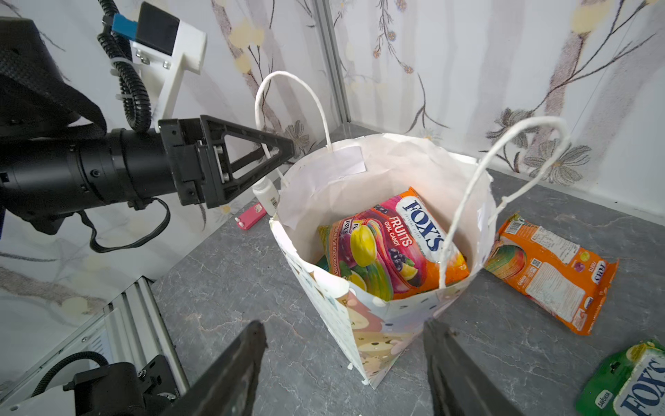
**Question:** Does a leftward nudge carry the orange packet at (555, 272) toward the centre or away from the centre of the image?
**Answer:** toward the centre

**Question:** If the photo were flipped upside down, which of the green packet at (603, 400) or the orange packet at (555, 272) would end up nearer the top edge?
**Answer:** the green packet

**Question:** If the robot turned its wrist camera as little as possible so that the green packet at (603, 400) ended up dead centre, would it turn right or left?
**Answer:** right

